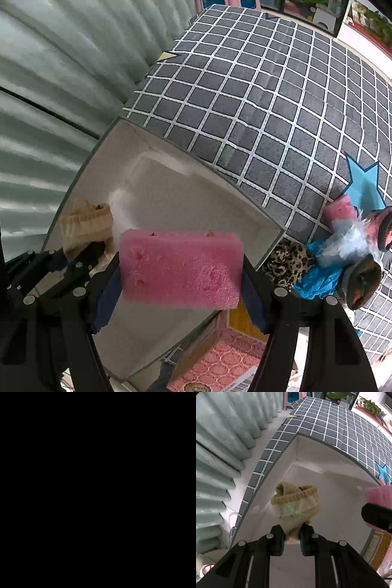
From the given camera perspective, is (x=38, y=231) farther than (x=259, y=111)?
Yes

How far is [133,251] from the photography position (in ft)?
0.287

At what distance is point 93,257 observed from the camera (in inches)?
5.84

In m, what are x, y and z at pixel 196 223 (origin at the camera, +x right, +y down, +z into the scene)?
(0.001, 0.037, 0.246)

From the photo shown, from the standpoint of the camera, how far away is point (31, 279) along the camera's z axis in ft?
0.342

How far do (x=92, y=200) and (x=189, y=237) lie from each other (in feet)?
0.677

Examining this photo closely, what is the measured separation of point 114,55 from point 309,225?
3.147ft

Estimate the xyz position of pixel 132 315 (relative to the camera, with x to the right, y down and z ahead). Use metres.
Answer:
(-0.099, 0.194, 0.243)

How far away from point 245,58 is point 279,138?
167mm

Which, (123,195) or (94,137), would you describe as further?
(94,137)

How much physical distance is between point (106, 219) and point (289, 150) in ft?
0.815

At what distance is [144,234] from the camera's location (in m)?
0.091

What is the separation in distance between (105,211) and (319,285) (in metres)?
0.251

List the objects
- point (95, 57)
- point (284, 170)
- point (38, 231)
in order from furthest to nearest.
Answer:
point (38, 231)
point (95, 57)
point (284, 170)

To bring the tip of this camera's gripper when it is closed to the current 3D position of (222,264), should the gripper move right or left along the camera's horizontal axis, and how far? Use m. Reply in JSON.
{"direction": "right", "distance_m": 0.023}

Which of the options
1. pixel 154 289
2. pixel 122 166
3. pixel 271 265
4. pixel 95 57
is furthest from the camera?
pixel 95 57

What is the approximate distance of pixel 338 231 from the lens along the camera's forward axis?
0.171 m

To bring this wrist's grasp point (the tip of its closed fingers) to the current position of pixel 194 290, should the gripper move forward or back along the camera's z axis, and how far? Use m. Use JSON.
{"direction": "back", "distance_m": 0.043}

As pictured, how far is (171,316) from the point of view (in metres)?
0.233

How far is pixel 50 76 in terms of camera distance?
430mm

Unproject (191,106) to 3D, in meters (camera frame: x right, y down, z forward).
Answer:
(-0.005, -0.142, 0.269)

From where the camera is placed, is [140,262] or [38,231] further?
[38,231]

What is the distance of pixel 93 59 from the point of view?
0.537 m

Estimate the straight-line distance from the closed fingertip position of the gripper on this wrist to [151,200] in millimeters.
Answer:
149

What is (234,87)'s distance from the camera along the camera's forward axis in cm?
26.0

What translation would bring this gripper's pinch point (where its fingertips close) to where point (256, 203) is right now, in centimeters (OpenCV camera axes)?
(6.1, -3.8, 2.6)

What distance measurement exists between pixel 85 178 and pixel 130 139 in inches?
3.38
